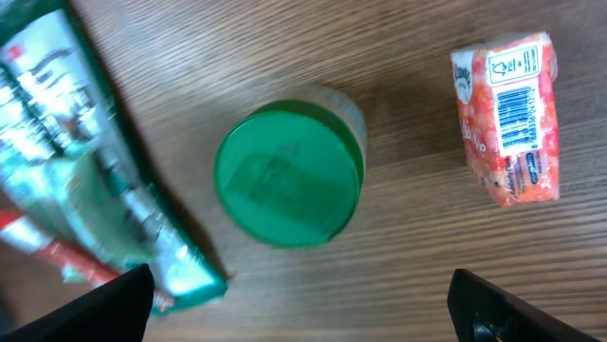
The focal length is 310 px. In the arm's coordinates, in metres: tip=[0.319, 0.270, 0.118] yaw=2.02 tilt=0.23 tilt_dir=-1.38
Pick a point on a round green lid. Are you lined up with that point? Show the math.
Round green lid: pixel (289, 172)
Going straight down, the gripper lands at: (322, 215)
Error right in the image ≈ -0.015 m
Error up in the image ≈ 0.018 m
Image right, in the arm's axes = (cos(yaw), sin(yaw)) = (cos(2.02), sin(2.02)) = (-0.434, 0.901)
Image up, in the arm's axes = (-sin(yaw), cos(yaw)) = (-0.901, -0.434)
Move = error right · image right + error up · image up = -0.015 · (-0.434, 0.901) + 0.018 · (-0.901, -0.434) = (-0.010, -0.021) m
New position = tip + move = (0.319, 0.270) + (-0.010, -0.021) = (0.309, 0.249) m
Distance to move = √((-0.010)² + (-0.021)²) = 0.023 m
Lined up (within 0.02 m)? 0.023 ≥ 0.02, so no
